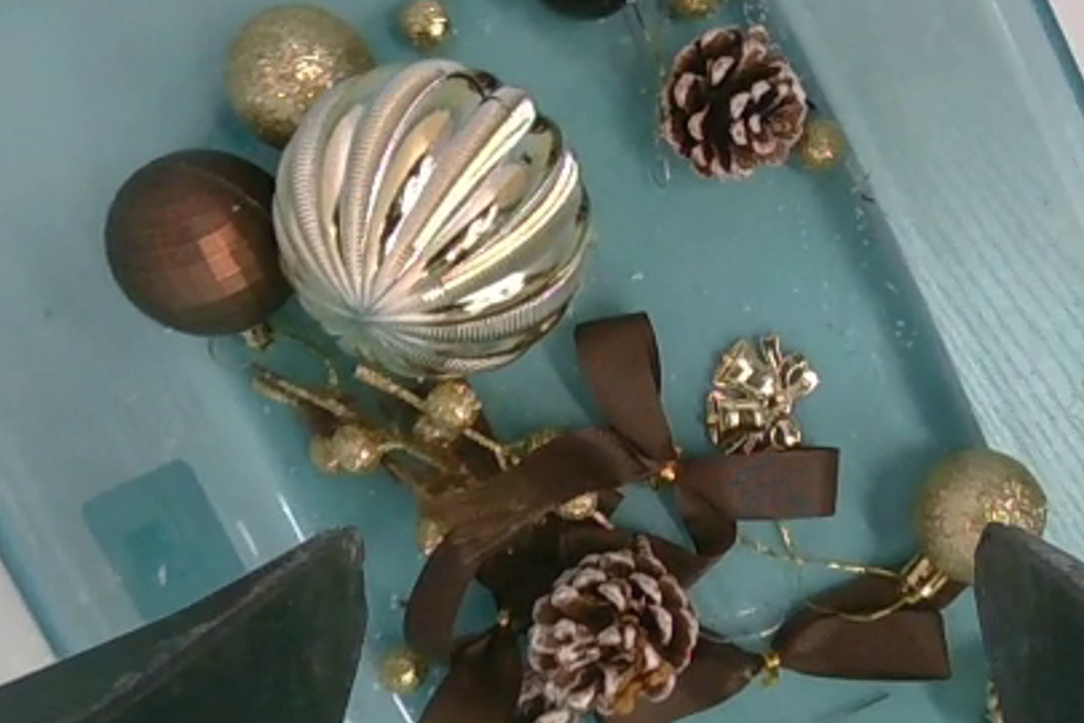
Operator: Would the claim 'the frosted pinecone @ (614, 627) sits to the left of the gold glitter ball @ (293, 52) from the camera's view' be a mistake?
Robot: yes
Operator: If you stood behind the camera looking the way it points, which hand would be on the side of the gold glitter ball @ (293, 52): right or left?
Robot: left
